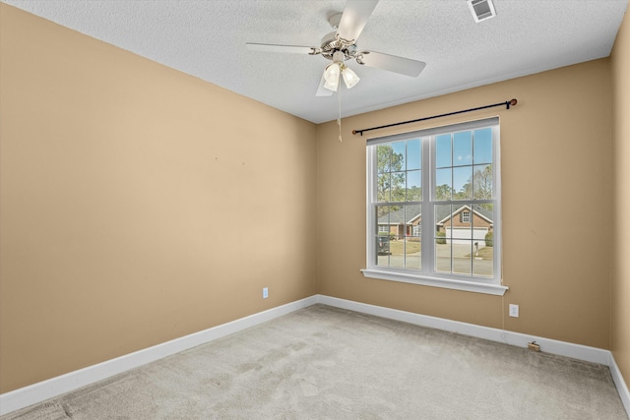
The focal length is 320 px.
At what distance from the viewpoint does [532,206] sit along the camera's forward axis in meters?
3.04

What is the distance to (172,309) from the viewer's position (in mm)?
2979

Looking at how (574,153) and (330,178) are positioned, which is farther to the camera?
(330,178)

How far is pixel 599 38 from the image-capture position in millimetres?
2445

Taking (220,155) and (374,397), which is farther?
(220,155)

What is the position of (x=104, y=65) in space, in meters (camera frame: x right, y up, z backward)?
(-1.67, 1.15, -2.54)

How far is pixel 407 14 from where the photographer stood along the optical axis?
2170 millimetres

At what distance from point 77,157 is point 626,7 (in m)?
3.94

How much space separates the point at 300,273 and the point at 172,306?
186 centimetres

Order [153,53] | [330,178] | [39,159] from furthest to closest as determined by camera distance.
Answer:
[330,178] → [153,53] → [39,159]

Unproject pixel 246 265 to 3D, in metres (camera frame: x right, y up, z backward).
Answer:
(-0.80, -0.64, -3.70)

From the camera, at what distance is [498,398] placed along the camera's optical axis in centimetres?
221

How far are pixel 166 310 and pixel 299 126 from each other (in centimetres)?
285

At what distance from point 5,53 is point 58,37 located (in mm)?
353

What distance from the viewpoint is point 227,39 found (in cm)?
247

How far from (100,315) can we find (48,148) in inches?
51.4

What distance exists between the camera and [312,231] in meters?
4.66

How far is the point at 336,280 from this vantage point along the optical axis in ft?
14.8

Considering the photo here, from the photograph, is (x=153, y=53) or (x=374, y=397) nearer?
(x=374, y=397)

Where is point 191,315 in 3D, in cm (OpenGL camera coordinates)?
(-121, -103, -312)

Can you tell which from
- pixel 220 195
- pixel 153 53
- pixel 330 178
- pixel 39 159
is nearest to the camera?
pixel 39 159

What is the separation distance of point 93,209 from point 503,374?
3.48 meters

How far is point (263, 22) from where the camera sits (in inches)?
88.8
